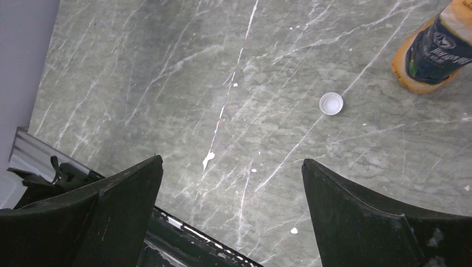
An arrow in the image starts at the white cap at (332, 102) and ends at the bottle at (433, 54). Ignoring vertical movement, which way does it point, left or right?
right
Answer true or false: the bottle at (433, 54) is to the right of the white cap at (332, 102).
true
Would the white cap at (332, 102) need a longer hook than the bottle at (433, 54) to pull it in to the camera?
yes
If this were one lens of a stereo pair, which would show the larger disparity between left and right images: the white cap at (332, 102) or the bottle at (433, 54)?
the bottle
